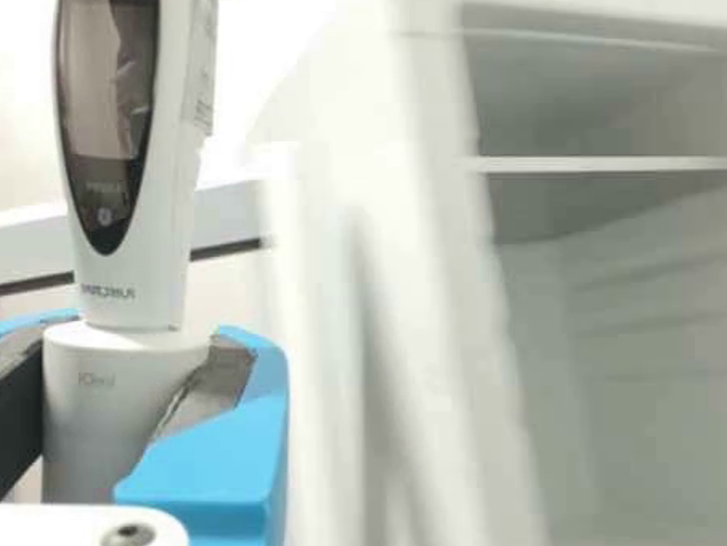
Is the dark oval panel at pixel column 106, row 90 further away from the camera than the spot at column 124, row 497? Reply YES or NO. YES
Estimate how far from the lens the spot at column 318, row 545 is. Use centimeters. 33.3 cm
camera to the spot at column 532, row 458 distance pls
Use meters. 0.635 m
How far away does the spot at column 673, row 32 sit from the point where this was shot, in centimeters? 46.0 cm
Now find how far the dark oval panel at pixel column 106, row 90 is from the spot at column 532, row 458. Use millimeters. 596 mm
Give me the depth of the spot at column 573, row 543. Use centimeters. 57.5 cm
